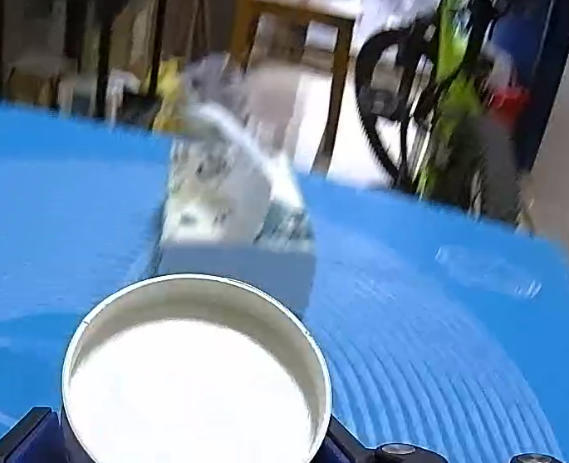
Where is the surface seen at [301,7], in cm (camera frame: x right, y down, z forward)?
(6.8, -67.5, 178.7)

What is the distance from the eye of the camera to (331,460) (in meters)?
0.11

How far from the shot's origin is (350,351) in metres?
0.36

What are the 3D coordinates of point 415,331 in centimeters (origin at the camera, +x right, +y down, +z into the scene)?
(8.6, 6.3, 39.2)

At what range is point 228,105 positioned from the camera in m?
1.75

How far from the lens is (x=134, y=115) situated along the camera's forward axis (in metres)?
0.98

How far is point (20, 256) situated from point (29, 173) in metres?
0.12

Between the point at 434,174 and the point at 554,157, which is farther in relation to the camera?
the point at 554,157

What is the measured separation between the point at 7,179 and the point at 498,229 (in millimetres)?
439

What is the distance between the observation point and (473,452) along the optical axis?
0.31 m

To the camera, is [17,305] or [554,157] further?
[554,157]

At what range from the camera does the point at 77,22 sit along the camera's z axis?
110.8 centimetres

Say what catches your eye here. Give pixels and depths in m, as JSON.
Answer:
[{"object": "purple cup", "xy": [192, 427], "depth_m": 0.109}]

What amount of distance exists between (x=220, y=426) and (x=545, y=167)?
1.83 metres

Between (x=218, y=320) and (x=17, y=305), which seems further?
(x=17, y=305)

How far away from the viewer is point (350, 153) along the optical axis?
199.6 cm

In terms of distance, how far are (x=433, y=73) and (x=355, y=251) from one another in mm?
940

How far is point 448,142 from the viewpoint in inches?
37.39
